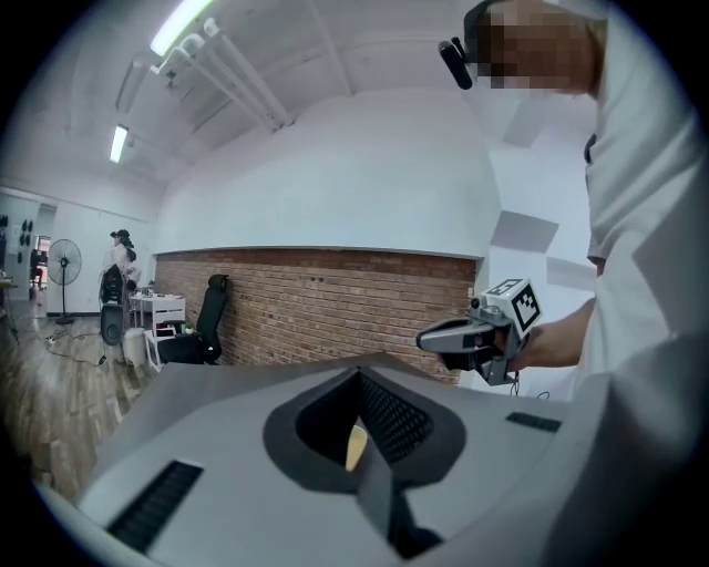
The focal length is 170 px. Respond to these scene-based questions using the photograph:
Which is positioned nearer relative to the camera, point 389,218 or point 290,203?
point 389,218

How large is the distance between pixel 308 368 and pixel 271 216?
3.867 feet

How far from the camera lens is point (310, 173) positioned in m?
1.152

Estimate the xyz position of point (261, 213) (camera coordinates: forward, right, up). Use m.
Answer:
(1.269, -0.799, 0.624)

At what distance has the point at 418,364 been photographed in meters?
1.022

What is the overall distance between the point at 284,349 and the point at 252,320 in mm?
441

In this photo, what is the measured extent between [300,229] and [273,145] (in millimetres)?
1137

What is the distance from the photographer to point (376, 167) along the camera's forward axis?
101.1cm

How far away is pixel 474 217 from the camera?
2.755 ft

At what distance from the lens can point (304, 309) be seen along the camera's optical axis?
1265mm

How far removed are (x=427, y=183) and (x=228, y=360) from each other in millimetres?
2471

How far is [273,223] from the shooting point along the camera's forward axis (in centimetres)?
122.7

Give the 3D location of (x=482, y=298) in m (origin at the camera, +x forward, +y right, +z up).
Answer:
(0.232, 0.208, -0.022)

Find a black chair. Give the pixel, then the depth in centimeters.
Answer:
(204, 320), 133.0 centimeters

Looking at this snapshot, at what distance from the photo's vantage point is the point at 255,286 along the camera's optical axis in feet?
4.658

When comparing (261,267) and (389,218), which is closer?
(389,218)

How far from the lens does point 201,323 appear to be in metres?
1.335

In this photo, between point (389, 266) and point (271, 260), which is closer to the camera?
point (389, 266)
